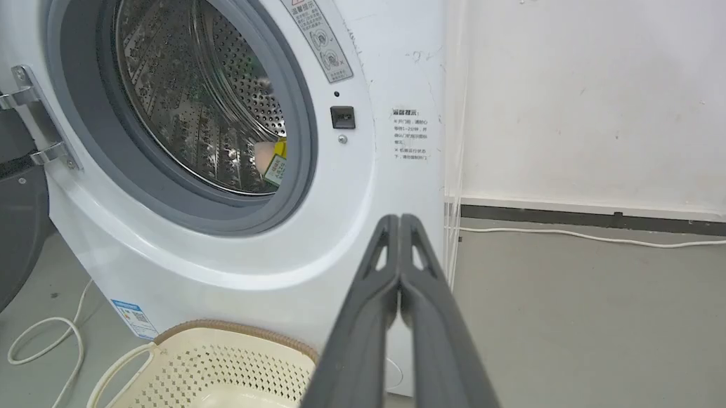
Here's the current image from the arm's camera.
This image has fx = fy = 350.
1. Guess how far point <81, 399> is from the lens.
about 65.1 centimeters
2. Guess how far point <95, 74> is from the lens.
about 45.5 centimeters
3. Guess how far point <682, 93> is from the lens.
about 63.1 centimeters
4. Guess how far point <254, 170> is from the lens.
about 61.4 centimeters
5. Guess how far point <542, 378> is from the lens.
about 55.9 centimeters
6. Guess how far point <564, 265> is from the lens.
about 75.4 centimeters
